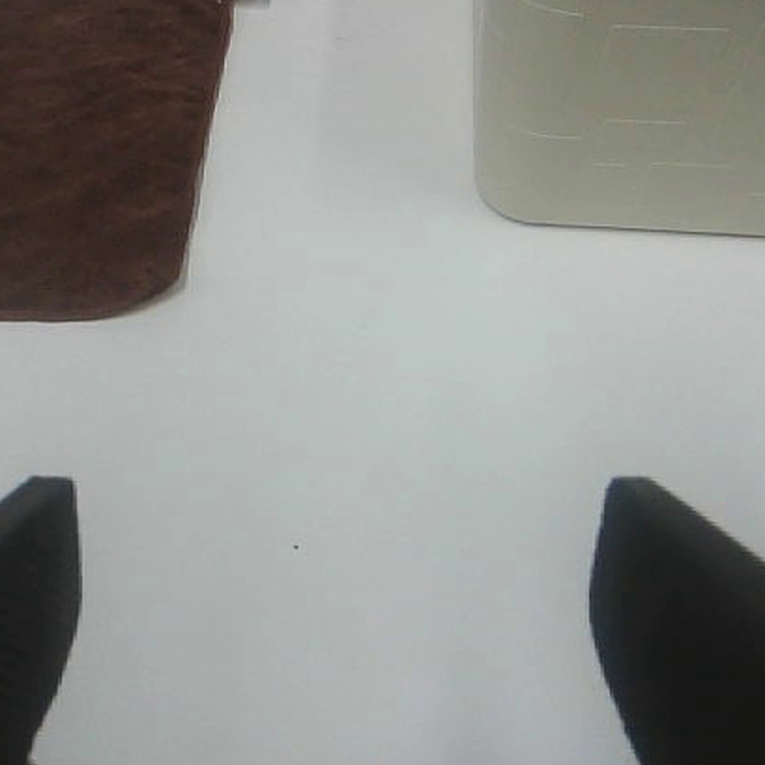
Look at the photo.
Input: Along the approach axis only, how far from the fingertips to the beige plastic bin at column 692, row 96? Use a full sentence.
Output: Along the tool axis, the beige plastic bin at column 692, row 96 sits beyond the tool tip by 25.4 cm.
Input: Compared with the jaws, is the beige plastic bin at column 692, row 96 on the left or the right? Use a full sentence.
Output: In this image, the beige plastic bin at column 692, row 96 sits on the gripper's right.
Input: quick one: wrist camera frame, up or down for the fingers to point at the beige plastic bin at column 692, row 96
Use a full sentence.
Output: In the gripper's camera frame, the direction toward the beige plastic bin at column 692, row 96 is up.
